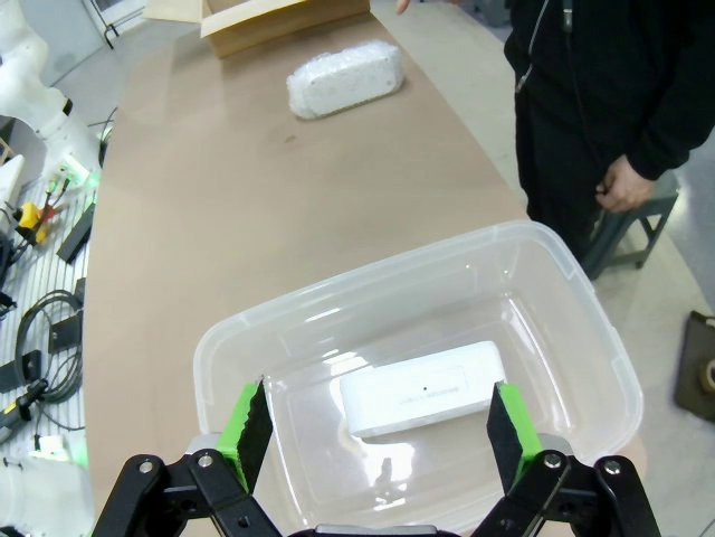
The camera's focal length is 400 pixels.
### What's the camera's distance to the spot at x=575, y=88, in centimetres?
49.9

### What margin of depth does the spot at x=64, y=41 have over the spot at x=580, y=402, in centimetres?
249.2

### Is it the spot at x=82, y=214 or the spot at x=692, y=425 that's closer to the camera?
spot at x=82, y=214

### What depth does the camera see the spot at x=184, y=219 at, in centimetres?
52.7

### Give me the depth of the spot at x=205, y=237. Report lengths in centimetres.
50.6

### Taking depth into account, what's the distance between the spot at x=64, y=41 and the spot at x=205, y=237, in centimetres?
433.0

